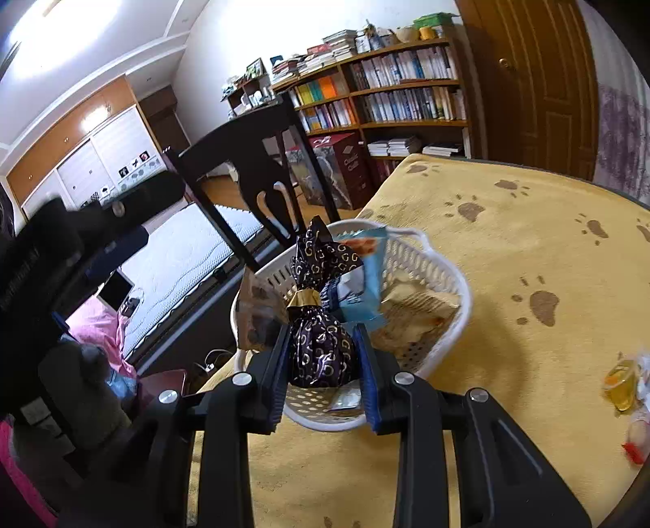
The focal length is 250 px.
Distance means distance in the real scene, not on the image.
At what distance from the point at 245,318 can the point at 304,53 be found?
2.133 m

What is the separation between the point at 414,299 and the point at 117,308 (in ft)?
5.097

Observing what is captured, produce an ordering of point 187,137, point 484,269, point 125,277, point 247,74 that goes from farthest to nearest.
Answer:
point 187,137, point 247,74, point 125,277, point 484,269

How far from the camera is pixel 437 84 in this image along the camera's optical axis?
103.8 cm

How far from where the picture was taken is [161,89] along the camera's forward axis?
133.68 inches

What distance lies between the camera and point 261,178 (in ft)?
2.188

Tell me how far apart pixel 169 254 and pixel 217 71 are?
9.144 feet

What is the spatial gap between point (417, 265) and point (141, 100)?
593.0cm

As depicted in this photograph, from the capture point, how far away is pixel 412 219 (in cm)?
32.8

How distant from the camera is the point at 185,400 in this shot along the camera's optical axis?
0.060m

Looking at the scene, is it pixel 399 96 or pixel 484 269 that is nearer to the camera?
pixel 484 269

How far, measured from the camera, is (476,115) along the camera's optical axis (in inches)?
43.51

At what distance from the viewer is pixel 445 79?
0.988 metres

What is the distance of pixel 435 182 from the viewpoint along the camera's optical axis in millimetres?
367

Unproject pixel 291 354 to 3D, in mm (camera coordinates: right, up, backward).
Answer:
(-13, -35, -97)

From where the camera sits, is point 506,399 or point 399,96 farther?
point 399,96

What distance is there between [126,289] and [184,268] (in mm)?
408

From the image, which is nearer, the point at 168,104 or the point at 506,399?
the point at 506,399

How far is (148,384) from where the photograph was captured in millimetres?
655

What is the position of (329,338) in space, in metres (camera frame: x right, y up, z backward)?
(0.003, -0.029, -0.098)

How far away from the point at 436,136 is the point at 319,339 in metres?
1.821

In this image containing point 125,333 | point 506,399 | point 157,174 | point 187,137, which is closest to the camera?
point 157,174

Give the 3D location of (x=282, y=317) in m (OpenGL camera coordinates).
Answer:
(-0.034, -0.041, -0.201)
